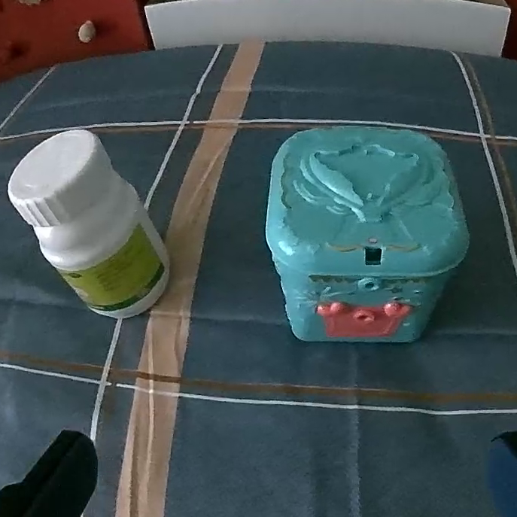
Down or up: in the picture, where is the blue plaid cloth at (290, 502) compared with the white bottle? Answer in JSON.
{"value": "down"}

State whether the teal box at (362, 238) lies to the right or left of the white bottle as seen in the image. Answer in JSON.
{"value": "right"}

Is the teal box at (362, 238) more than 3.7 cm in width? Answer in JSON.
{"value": true}

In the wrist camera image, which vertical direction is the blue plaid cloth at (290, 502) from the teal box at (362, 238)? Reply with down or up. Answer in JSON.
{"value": "down"}

